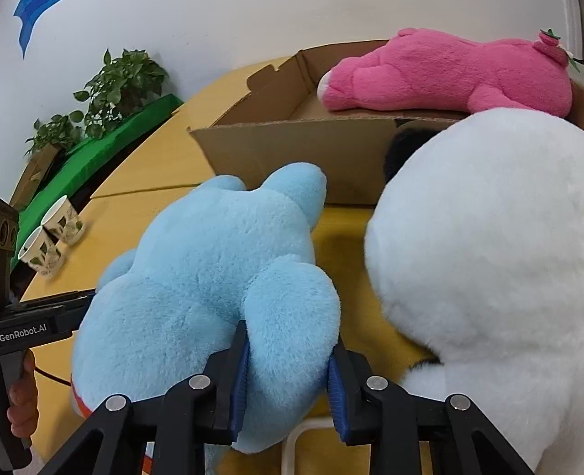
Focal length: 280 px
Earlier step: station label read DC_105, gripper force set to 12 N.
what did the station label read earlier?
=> The station label read DC_105.
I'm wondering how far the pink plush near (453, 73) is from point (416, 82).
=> roughly 0.048 m
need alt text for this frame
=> A black gripper at a fluffy light blue toy on a wooden table, with a white plush beside it and a pink one on a cardboard box.
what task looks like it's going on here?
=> Picking up plush toys
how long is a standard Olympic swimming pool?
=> 50 metres
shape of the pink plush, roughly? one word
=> Elongated
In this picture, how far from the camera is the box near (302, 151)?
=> roughly 0.209 m
